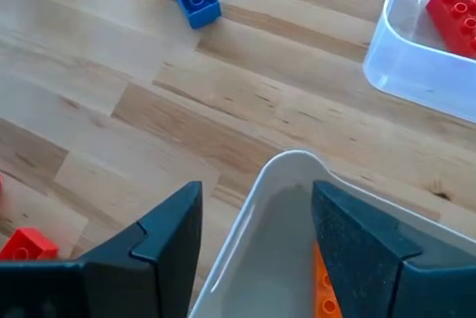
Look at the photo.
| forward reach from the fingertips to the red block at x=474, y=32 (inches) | 7 |
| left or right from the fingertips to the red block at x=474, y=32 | right |
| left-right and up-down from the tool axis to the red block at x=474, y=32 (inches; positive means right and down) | (7, -2) |
